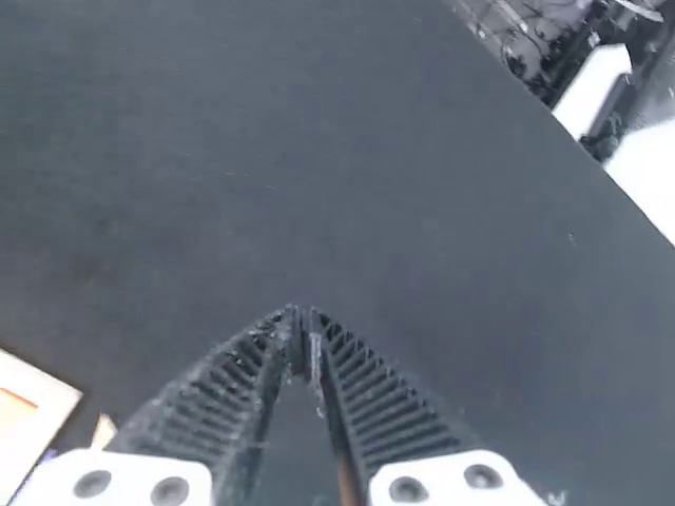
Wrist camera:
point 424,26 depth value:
0.292 metres.
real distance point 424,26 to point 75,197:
0.218 metres.
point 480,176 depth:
0.294 metres.
